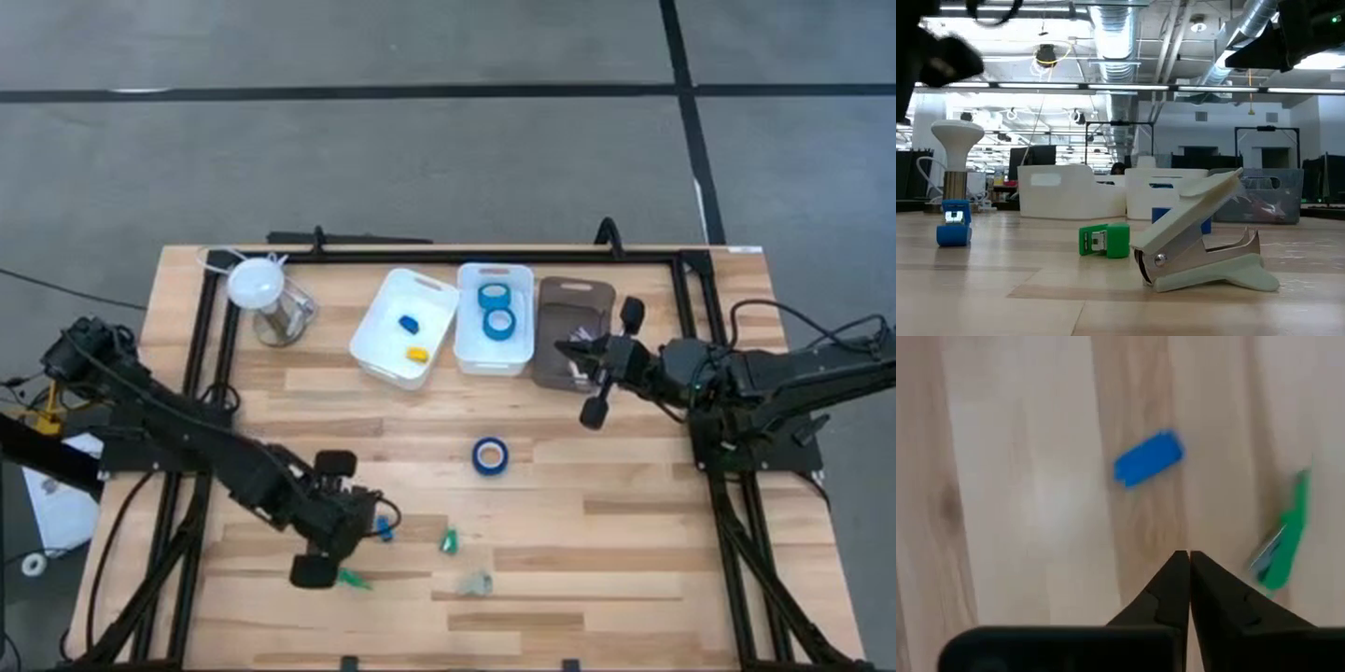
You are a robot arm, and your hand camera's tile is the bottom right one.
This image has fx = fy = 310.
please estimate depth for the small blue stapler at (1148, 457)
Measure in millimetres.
That's 164 millimetres.
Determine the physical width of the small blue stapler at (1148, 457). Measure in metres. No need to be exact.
I'd estimate 0.02 metres.
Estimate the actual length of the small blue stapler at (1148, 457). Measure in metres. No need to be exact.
Maybe 0.04 metres.
